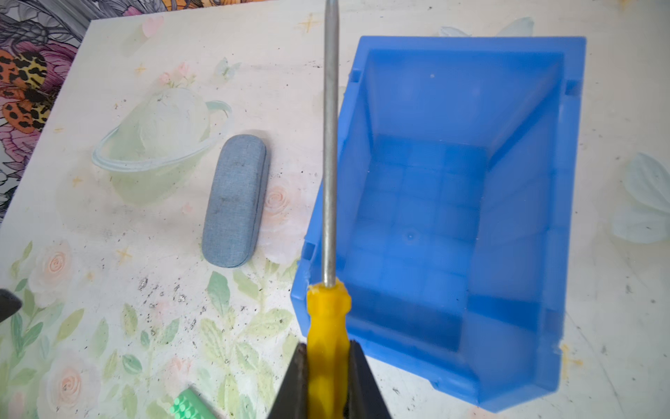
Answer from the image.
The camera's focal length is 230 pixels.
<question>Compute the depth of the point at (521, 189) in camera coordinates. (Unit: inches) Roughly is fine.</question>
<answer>roughly 7 inches</answer>
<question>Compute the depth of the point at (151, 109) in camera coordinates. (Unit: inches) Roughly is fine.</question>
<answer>roughly 16 inches</answer>
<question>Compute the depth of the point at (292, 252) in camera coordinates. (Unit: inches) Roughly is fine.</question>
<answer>roughly 11 inches</answer>
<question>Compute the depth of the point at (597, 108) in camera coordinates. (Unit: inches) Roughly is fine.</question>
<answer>roughly 10 inches</answer>
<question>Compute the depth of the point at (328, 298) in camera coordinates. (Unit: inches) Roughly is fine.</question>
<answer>roughly 3 inches</answer>
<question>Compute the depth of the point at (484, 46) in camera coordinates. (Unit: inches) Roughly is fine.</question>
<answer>roughly 7 inches</answer>
